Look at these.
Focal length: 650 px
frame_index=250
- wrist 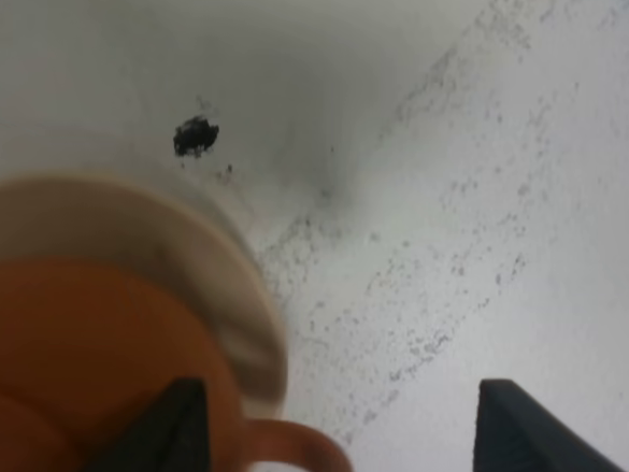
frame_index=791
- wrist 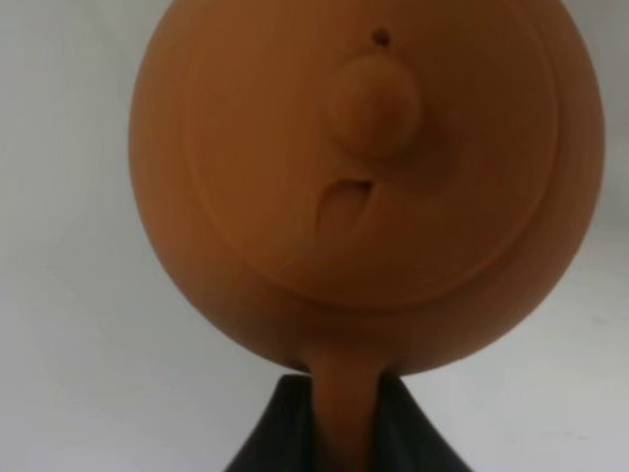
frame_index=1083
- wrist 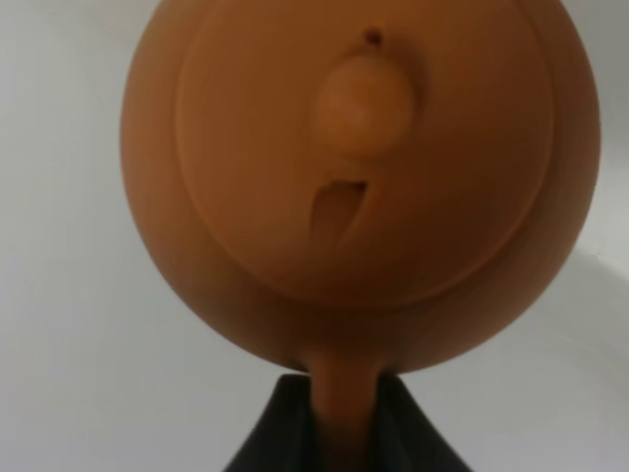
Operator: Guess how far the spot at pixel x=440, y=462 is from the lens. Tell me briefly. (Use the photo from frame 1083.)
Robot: I'd say 8.9 cm.
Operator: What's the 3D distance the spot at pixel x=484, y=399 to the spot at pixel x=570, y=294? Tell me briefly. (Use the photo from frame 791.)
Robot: Around 8.0 cm.
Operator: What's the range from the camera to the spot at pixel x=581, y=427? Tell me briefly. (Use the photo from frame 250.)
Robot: Maybe 19.9 cm.
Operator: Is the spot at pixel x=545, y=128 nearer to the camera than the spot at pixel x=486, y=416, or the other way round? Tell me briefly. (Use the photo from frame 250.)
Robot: the spot at pixel x=486, y=416
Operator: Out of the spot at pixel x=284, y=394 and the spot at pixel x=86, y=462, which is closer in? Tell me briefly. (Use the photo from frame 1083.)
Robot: The spot at pixel x=284, y=394 is closer to the camera.
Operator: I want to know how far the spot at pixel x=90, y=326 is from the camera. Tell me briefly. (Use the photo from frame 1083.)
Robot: It's roughly 37.2 cm from the lens.
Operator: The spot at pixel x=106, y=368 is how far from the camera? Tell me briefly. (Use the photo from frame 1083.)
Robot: Somewhere near 37.3 cm.
